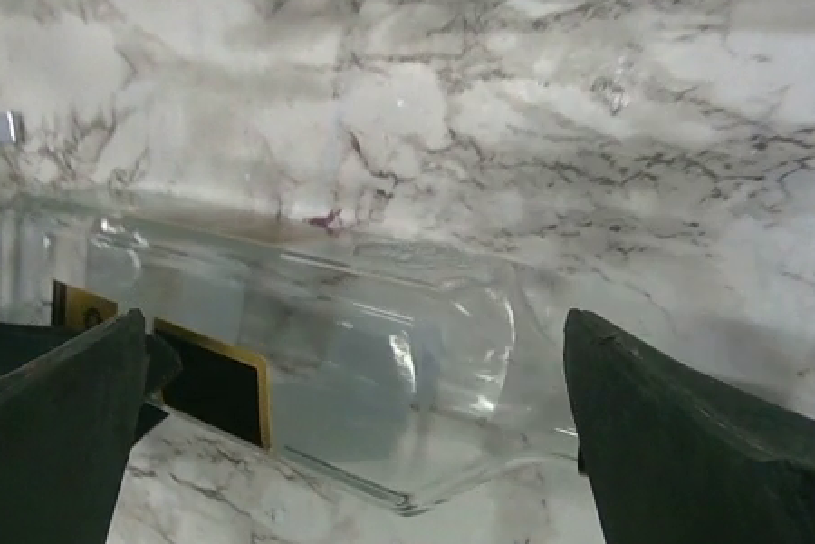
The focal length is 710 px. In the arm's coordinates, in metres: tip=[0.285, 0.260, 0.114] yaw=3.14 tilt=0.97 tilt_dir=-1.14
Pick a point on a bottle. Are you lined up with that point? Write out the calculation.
Bottle: at (466, 398)
Where the gripper would land if lowered vertically: (517, 287)
Gap right in the image ~ -0.019 m
Gap up in the image ~ -0.038 m
Image right, in the arm's axes = (cos(yaw), sin(yaw)) = (cos(3.14), sin(3.14)) = (-1.000, 0.002)
Image up, in the arm's axes = (-sin(yaw), cos(yaw)) = (-0.002, -1.000)
Move = gap right * image right + gap up * image up = -0.019 * (-1.000, 0.002) + (-0.038) * (-0.002, -1.000) = (0.019, 0.038) m
New position = tip + move = (0.285, 0.260) + (0.019, 0.038) = (0.304, 0.298) m
Distance to move = sqrt(0.019**2 + 0.038**2) = 0.042 m
Lined up (within 0.02 m)? 0.042 >= 0.02, so no
